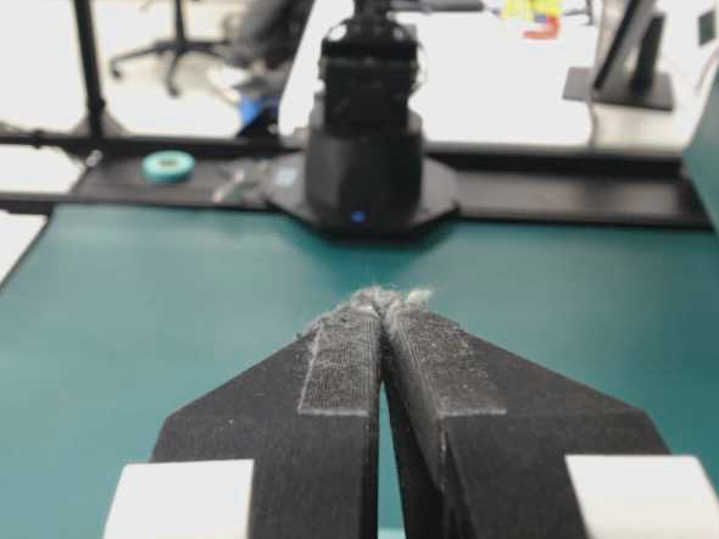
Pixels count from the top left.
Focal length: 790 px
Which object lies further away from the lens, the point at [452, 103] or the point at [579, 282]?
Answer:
The point at [452, 103]
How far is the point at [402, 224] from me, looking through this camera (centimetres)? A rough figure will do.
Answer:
Around 76 cm
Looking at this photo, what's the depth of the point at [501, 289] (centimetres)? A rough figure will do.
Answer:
Around 71 cm
